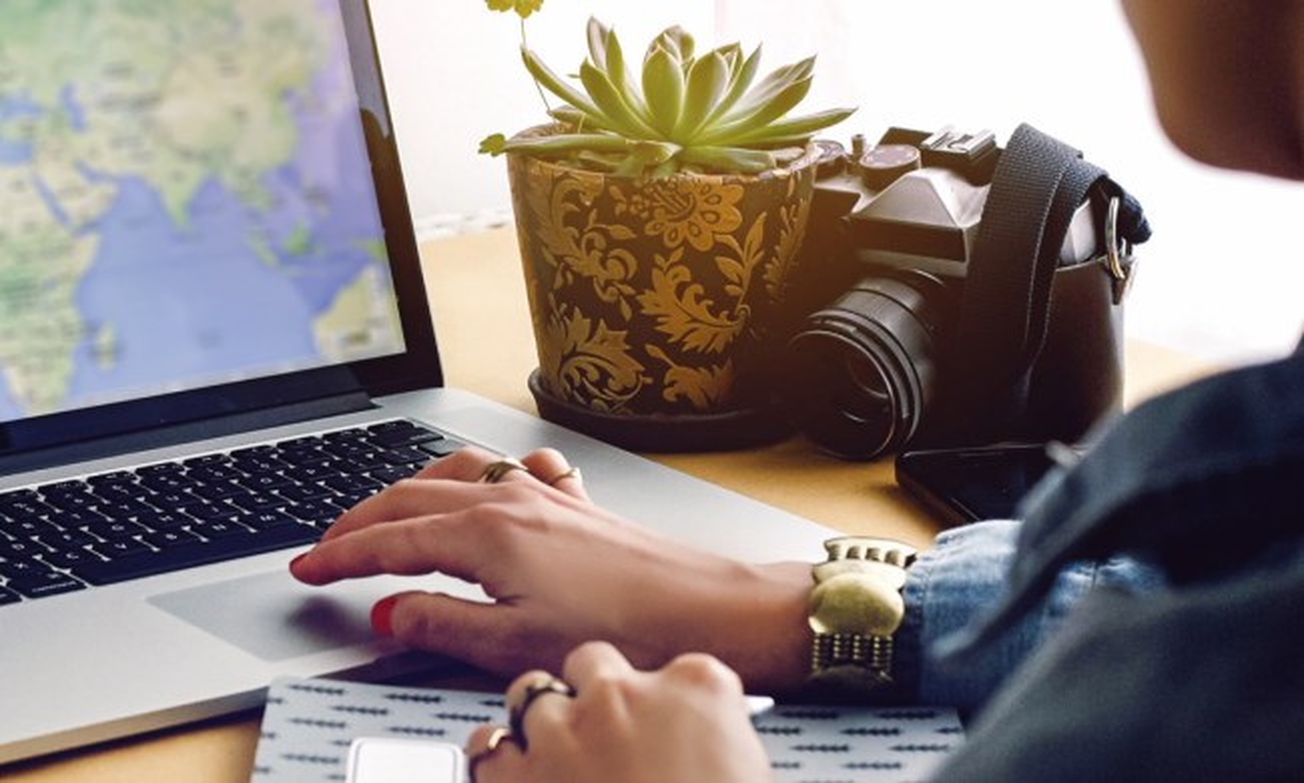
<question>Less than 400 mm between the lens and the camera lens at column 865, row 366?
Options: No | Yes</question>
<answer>No</answer>
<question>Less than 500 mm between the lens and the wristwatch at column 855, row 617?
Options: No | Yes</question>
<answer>No</answer>
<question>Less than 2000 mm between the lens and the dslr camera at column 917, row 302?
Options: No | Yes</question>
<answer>Yes</answer>
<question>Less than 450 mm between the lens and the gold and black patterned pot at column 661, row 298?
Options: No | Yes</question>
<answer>No</answer>
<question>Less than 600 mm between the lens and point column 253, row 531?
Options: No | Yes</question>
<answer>No</answer>
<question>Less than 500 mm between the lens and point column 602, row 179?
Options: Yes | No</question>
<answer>No</answer>
